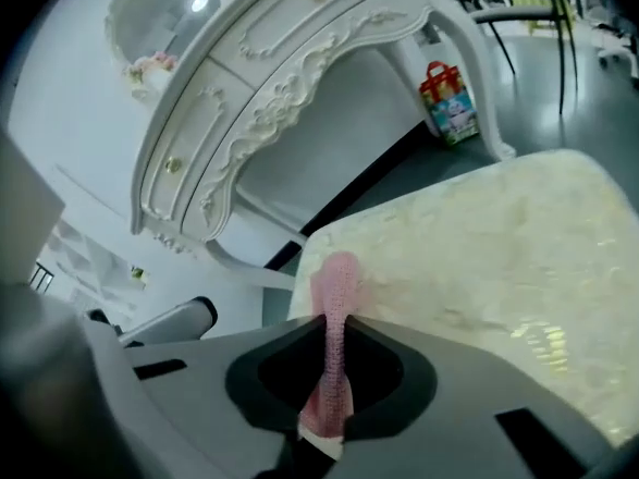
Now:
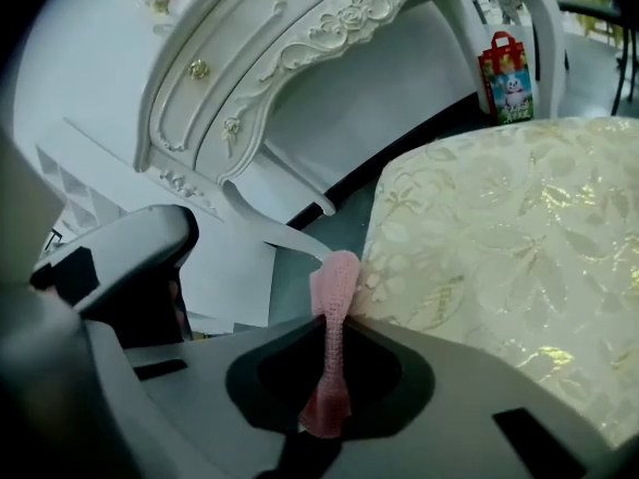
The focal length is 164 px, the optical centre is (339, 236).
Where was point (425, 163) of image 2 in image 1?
[319, 246]
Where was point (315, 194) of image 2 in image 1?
[290, 233]
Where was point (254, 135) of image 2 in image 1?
[223, 209]
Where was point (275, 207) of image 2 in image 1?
[256, 250]
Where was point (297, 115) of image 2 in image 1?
[266, 167]
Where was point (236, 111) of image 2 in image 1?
[207, 193]
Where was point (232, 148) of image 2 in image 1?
[208, 219]
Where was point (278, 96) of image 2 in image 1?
[236, 176]
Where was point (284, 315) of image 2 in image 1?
hidden
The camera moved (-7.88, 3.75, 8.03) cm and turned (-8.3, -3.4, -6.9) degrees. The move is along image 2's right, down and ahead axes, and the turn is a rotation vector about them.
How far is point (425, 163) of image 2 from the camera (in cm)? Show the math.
Same point in image 1: (319, 246)
Lens distortion: too large to triangulate
Depth ≈ 11.4 cm
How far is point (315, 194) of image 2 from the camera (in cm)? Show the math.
Same point in image 1: (290, 233)
Lens distortion: small
With the camera's turn undone = (290, 233) rotated by (8.3, 3.4, 6.9) degrees = (302, 204)
Disparity in x = 302 - 315 = -13 px
Pixels from centre = 302 - 339 = -37 px
Depth = (focal length × move right - pixels from centre × move ahead) / disparity = (164 × (-7.88) - (-37) × 8.03) / (-13) = (-1292.32 - (-297.11)) / (-13) = -995.21 / (-13) = 76.6 cm
